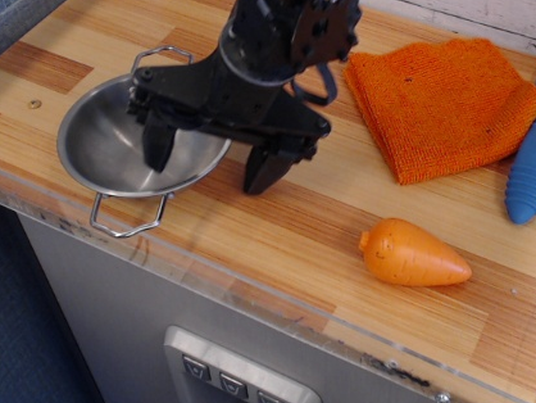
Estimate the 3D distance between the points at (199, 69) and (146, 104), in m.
0.032
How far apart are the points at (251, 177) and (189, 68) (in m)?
0.077
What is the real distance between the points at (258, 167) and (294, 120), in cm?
4.2
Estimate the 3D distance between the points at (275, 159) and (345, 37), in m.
0.094
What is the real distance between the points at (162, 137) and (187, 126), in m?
0.015
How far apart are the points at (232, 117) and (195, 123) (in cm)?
2.8
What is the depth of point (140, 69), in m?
0.384
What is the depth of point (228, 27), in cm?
36.0
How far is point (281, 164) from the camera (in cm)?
41.4
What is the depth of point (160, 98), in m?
0.392
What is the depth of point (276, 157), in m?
0.408
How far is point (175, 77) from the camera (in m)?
0.389
